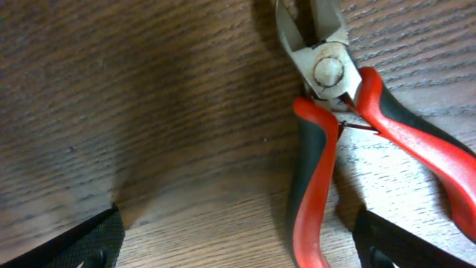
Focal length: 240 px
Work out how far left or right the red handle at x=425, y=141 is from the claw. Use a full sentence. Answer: Measured left/right from the fingertips, the red handle at x=425, y=141 sits 2.3 in to the right.
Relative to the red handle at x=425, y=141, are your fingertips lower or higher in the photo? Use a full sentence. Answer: In the photo, the fingertips appear lower than the red handle at x=425, y=141.
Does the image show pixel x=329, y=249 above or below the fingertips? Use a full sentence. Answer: In the image, pixel x=329, y=249 is below the fingertips.
